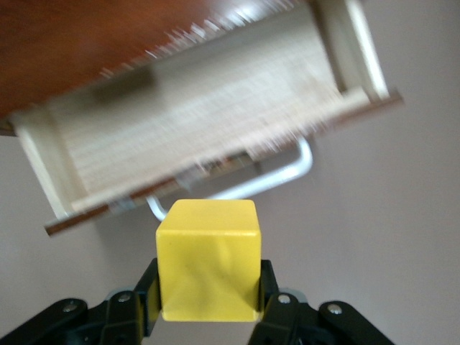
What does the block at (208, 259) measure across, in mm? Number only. 50
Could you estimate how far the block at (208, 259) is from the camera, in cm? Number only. 13.3
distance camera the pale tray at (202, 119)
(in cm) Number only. 29.7
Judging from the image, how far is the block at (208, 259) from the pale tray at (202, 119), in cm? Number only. 19.2
